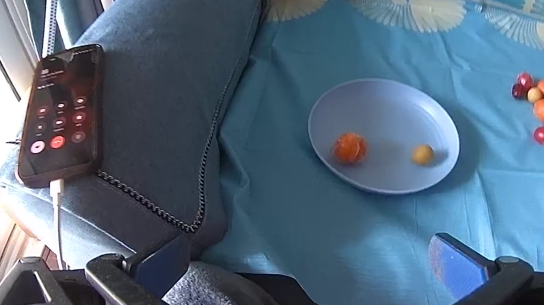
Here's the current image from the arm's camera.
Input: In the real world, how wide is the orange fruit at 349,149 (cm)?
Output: 4.3 centimeters
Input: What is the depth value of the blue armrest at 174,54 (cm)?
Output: 38.0 centimeters
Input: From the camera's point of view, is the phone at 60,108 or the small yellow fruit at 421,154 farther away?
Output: the small yellow fruit
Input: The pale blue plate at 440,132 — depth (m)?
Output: 0.484 meters
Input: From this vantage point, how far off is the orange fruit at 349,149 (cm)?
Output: 43.9 centimeters
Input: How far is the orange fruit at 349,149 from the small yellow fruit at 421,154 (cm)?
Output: 9.5 centimeters
